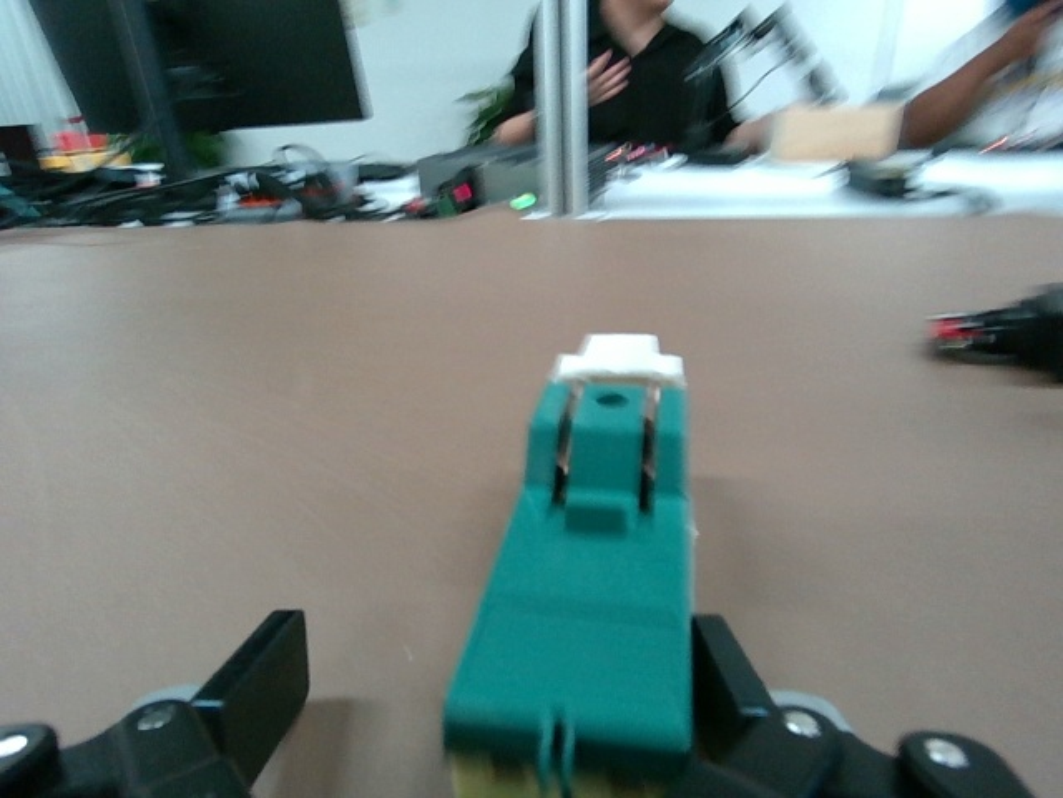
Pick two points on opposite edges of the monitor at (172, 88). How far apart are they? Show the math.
Actual size ≈ 39.4 cm
Endpoints: (72, 88), (359, 88)
Apparent size = 359 − 72 = 287 px
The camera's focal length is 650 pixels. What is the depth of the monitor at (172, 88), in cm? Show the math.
Distance from the camera = focal length × actual size / apparent size = 650 × 39.4 / 287 = 89.2 cm
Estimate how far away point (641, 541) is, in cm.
15.1
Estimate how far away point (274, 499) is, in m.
0.227
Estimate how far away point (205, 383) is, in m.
0.324
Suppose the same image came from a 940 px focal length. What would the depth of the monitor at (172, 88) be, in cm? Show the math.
Distance from the camera = focal length × actual size / apparent size = 940 × 39.4 / 287 = 129.0 cm
